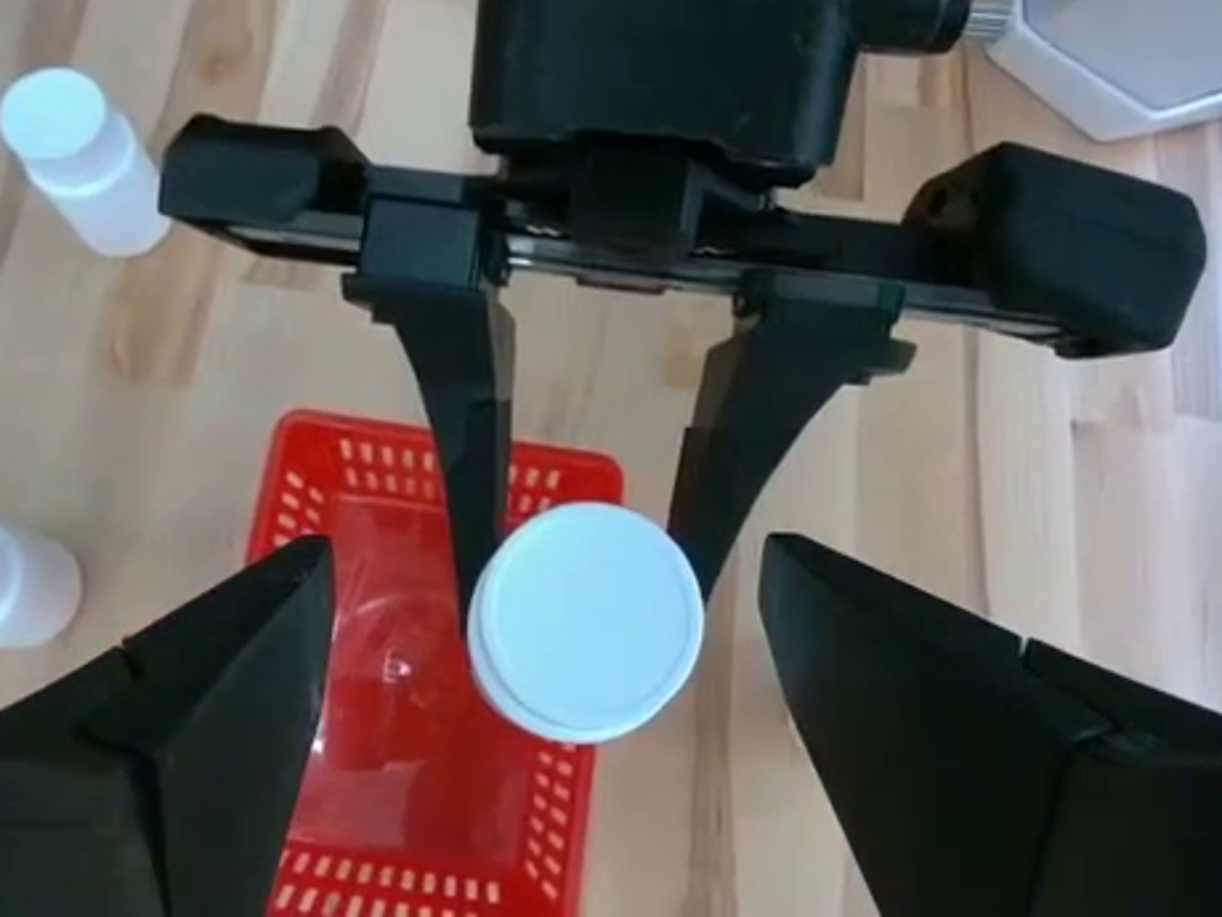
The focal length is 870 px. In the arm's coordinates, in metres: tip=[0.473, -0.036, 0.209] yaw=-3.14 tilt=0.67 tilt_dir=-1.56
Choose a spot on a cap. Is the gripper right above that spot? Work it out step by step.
Cap: pixel (588, 599)
Spot straight below the gripper: (554, 608)
Gap right in the picture ≈ 0.005 m
Gap up in the picture ≈ 0.002 m
Picture right, in the arm's axes = (cos(yaw), sin(yaw)) = (cos(-3.14), sin(-3.14)) = (-1.000, -0.002)
Picture up, in the arm's axes = (-sin(yaw), cos(yaw)) = (0.002, -1.000)
Move = gap right * picture right + gap up * picture up = 0.005 * (-1.000, -0.002) + 0.002 * (0.002, -1.000) = (-0.005, -0.002) m
New position = tip + move = (0.473, -0.036) + (-0.005, -0.002) = (0.468, -0.038) m
Distance to move = sqrt((-0.005)^2 + (-0.002)^2) = 0.005 m
Lined up (within 0.02 m)? 0.005 < 0.02, so yes
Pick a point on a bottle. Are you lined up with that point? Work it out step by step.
Bottle: pixel (75, 144)
Spot straight below the gripper: (554, 608)
Gap right in the picture ≈ -0.151 m
Gap up in the picture ≈ 0.165 m
Picture right, in the arm's axes = (cos(yaw), sin(yaw)) = (cos(-3.14), sin(-3.14)) = (-1.000, -0.002)
Picture up, in the arm's axes = (-sin(yaw), cos(yaw)) = (0.002, -1.000)
Move = gap right * picture right + gap up * picture up = -0.151 * (-1.000, -0.002) + 0.165 * (0.002, -1.000) = (0.151, -0.165) m
New position = tip + move = (0.473, -0.036) + (0.151, -0.165) = (0.624, -0.201) m
Distance to move = sqrt(0.151^2 + (-0.165)^2) = 0.224 m
Lined up (within 0.02 m)? 0.224 >= 0.02, so no
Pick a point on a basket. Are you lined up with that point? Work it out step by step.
Basket: pixel (442, 806)
Spot straight below the gripper: (554, 608)
Gap right in the picture ≈ -0.027 m
Gap up in the picture ≈ -0.046 m
Picture right, in the arm's axes = (cos(yaw), sin(yaw)) = (cos(-3.14), sin(-3.14)) = (-1.000, -0.002)
Picture up, in the arm's axes = (-sin(yaw), cos(yaw)) = (0.002, -1.000)
Move = gap right * picture right + gap up * picture up = -0.027 * (-1.000, -0.002) + (-0.046) * (0.002, -1.000) = (0.027, 0.046) m
New position = tip + move = (0.473, -0.036) + (0.027, 0.046) = (0.500, 0.010) m
Distance to move = sqrt(0.027^2 + 0.046^2) = 0.053 m
Lined up (within 0.02 m)? 0.053 >= 0.02, so no
